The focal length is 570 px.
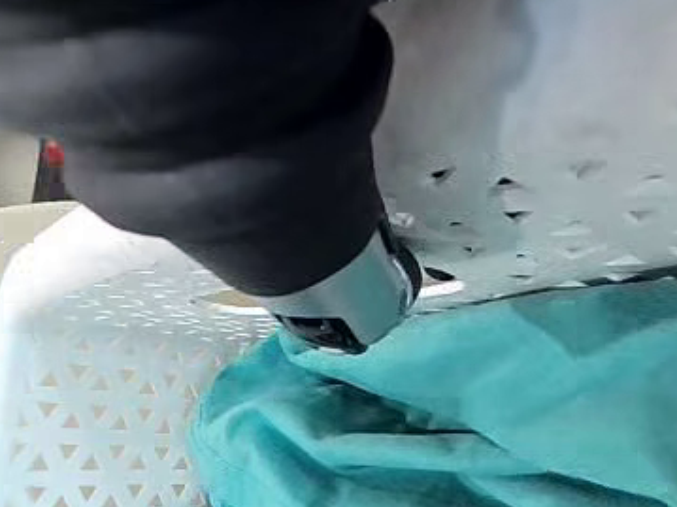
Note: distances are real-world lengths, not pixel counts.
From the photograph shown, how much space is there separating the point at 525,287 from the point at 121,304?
122 mm

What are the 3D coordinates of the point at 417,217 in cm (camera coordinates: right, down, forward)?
(1.3, -0.6, 9.2)

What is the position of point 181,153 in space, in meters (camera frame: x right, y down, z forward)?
(-0.014, -0.009, 0.054)

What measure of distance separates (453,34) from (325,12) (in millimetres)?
23

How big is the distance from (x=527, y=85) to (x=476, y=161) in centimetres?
1.3

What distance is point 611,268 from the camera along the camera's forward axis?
0.107 meters

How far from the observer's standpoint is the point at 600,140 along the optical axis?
0.070 metres

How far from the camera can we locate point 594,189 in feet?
0.268

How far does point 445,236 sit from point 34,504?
17.7 centimetres

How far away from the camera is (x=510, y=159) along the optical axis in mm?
74

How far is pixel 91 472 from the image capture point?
0.204 m

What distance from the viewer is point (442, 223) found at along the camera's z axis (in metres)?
0.094

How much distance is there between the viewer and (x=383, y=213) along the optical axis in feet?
0.271

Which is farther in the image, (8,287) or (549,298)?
(8,287)

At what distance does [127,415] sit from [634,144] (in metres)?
0.193

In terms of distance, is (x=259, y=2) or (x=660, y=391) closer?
(x=259, y=2)

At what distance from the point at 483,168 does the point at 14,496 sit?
0.634 ft

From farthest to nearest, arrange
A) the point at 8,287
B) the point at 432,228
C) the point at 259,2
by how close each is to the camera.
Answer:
the point at 8,287, the point at 432,228, the point at 259,2

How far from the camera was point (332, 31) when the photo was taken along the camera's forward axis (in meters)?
0.051

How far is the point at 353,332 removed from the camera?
94 millimetres

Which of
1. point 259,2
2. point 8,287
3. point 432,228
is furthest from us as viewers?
point 8,287

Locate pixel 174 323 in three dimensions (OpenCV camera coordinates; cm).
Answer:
(-5.6, 2.4, 20.0)

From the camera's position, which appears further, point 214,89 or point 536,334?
point 536,334
